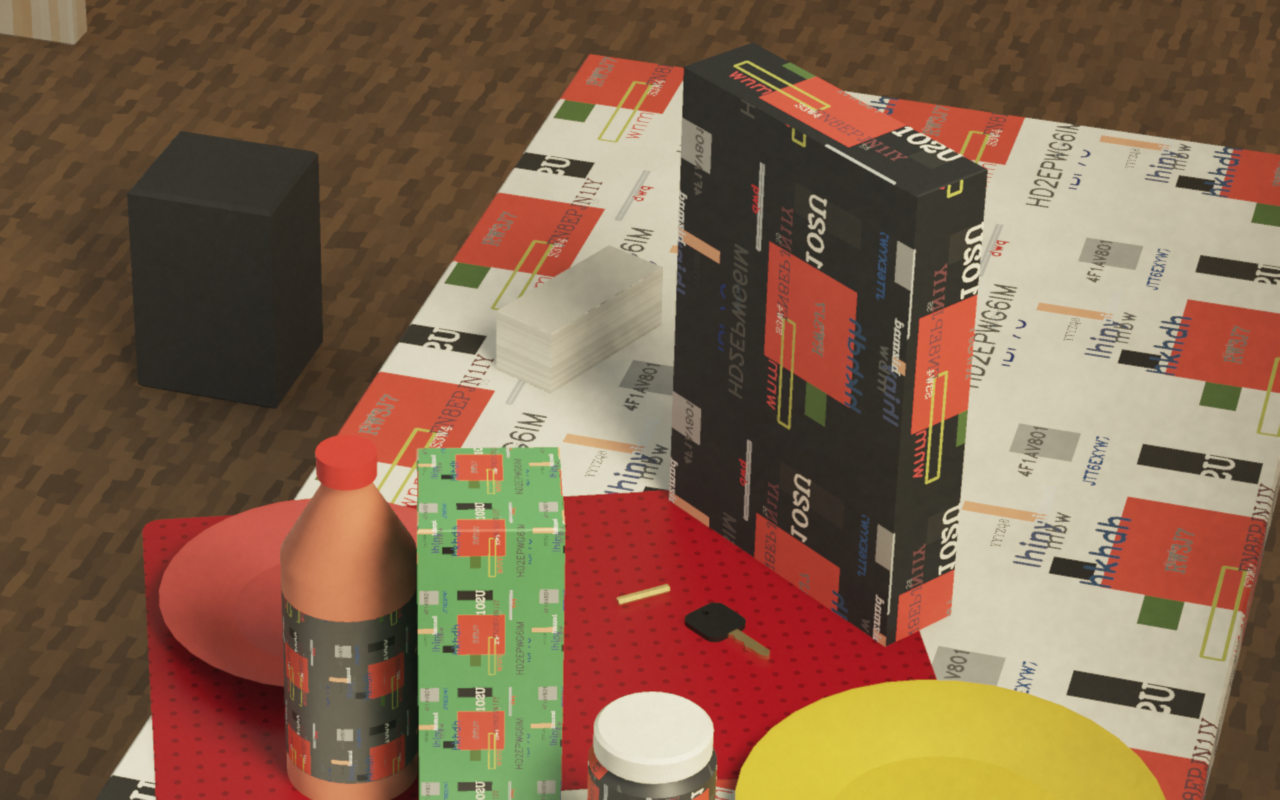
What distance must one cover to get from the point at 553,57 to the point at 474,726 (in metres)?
2.313

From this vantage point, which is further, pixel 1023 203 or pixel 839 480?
pixel 1023 203

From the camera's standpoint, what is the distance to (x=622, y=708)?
1.761 meters

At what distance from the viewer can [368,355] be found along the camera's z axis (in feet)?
11.456

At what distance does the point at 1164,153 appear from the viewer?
249.5 cm

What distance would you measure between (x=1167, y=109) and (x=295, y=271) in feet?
3.548

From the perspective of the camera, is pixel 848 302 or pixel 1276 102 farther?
pixel 1276 102

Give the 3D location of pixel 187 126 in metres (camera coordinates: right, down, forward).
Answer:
(-0.479, -0.290, 3.883)

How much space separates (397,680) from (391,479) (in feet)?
1.006

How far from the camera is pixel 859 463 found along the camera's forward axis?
6.418ft

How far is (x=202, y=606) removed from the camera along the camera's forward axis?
6.533 ft

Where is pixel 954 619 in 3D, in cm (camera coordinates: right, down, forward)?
(17.3, 12.1, 201.8)

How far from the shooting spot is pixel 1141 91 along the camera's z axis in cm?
400.6

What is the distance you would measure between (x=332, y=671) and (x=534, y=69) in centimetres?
225.4

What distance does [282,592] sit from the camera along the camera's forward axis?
1.822 meters

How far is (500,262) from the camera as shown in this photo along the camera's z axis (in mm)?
2345

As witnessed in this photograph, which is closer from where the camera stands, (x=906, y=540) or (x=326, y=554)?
(x=326, y=554)
